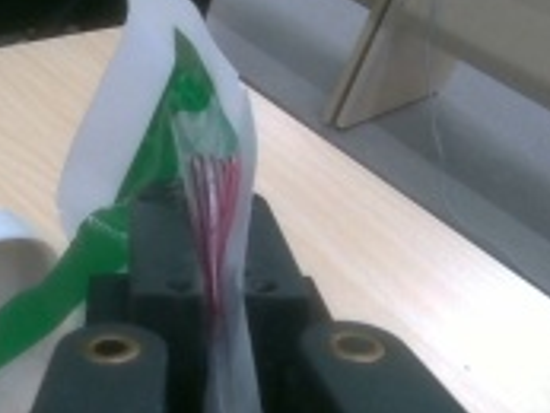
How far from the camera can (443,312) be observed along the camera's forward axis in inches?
18.33

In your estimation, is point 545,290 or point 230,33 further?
point 230,33

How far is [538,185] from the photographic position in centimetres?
210.0

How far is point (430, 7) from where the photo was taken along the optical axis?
1722mm

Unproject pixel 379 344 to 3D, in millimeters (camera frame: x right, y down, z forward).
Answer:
(10, 14, 73)

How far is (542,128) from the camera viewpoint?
2.393m

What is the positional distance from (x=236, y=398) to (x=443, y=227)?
480 millimetres

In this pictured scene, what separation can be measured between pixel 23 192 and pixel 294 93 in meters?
1.668

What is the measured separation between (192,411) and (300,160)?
0.475m

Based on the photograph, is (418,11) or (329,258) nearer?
(329,258)

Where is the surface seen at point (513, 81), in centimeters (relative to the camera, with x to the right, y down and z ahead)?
(51.8, -28.3, 168.2)

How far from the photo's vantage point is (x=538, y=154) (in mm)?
2246

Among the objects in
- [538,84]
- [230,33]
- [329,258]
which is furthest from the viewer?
[230,33]

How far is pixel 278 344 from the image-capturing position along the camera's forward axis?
3.27 inches

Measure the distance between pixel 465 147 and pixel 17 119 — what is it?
5.967 feet

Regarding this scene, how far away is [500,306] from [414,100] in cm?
176.7

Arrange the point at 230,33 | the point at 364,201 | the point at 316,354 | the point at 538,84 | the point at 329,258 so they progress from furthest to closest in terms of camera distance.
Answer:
the point at 230,33
the point at 538,84
the point at 364,201
the point at 329,258
the point at 316,354

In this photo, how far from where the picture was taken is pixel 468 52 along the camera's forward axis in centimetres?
171.2

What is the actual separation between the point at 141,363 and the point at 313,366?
0.65 inches

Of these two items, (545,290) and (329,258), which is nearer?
(329,258)

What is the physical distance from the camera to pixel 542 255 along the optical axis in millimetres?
1838

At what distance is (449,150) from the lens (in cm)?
209.8

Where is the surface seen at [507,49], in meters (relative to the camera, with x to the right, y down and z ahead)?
(0.499, -0.351, 1.662)
